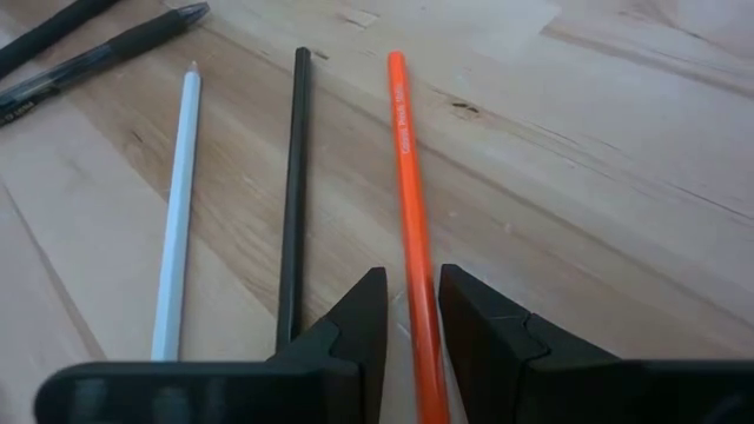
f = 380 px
Input: After rotating the image 360 degrees, is the thin black pencil at (295,177) on the right or left of the white pencil at (177,224)? Format: JSON
Output: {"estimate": "right"}
Input: If I nudge the thin black pencil at (295,177) away from the white pencil at (177,224), which way does it travel in the photo, right or left? Format: JSON
Output: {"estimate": "right"}
